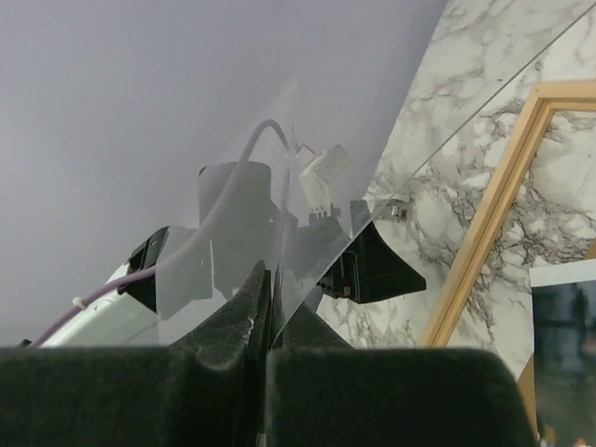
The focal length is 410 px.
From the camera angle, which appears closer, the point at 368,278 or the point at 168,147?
the point at 368,278

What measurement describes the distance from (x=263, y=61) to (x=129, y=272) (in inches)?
16.23

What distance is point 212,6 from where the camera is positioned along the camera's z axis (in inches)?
23.63

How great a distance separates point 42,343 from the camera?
41.8 centimetres

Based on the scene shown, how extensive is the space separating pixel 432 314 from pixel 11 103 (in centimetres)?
65.8

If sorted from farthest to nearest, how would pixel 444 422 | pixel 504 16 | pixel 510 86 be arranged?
1. pixel 504 16
2. pixel 510 86
3. pixel 444 422

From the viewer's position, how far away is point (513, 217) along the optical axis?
406mm

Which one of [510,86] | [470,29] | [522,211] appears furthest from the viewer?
[470,29]

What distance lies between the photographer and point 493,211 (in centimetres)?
43.0

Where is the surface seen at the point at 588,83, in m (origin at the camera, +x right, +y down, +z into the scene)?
(0.260, -0.126, 0.360)

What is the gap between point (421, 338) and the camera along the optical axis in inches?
19.17

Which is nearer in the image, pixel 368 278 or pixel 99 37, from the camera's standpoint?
pixel 368 278

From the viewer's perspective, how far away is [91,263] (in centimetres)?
70.9

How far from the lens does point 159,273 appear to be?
0.37 metres

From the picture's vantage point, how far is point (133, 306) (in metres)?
0.39

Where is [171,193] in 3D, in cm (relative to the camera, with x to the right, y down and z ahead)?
(-21.7, -5.1, 69.4)

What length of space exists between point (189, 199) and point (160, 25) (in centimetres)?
27.6

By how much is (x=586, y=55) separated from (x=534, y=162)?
106mm

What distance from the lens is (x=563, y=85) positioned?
38.1 centimetres

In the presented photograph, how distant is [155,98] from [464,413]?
2.226ft

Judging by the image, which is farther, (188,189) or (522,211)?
(188,189)

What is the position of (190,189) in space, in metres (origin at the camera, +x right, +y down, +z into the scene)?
(-0.186, -0.059, 0.699)

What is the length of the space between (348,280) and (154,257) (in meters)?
0.19
